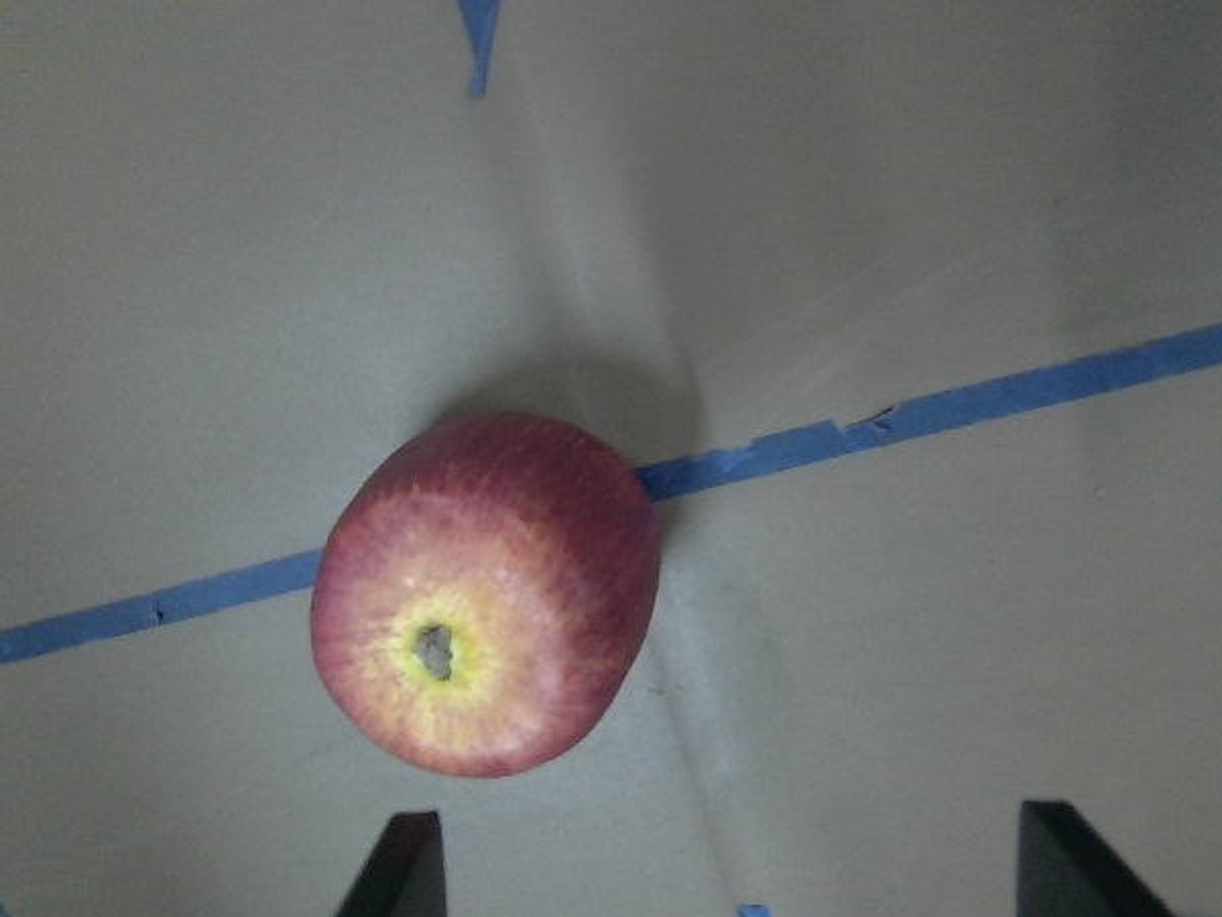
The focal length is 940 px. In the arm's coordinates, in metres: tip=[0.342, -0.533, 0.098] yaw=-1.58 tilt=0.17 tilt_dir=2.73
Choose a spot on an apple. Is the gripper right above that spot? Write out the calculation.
Apple: pixel (491, 570)
Spot straight below the gripper: (725, 612)
Offset right in the image ≈ -0.047 m
Offset up in the image ≈ 0.033 m
Image right, in the arm's axes = (cos(yaw), sin(yaw)) = (cos(-1.58), sin(-1.58)) = (-0.009, -1.000)
Image up, in the arm's axes = (-sin(yaw), cos(yaw)) = (1.000, -0.009)
Move = offset right × image right + offset up × image up = -0.047 × (-0.009, -1.000) + 0.033 × (1.000, -0.009) = (0.033, 0.047) m
Goal = tip + move = (0.342, -0.533) + (0.033, 0.047) = (0.375, -0.486) m
Distance to move = √(0.033² + 0.047²) = 0.057 m
Lined up (within 0.02 m)? 0.057 ≥ 0.02, so no
